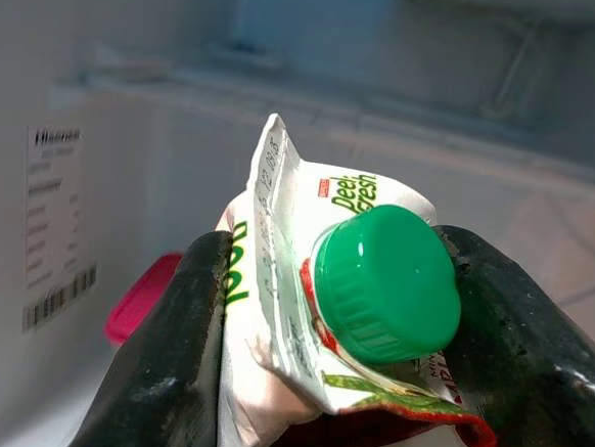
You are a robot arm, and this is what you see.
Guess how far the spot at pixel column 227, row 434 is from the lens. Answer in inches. Roughly 2.4 inches
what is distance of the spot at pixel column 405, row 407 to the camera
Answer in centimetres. Roughly 6.3 centimetres
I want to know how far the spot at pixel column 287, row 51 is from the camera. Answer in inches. Roughly 16.2 inches
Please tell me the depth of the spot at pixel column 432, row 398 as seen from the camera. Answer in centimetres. Roughly 7.2 centimetres
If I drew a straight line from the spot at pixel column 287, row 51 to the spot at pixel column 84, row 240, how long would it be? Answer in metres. Roughly 0.268 metres
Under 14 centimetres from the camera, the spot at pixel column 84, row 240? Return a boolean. False
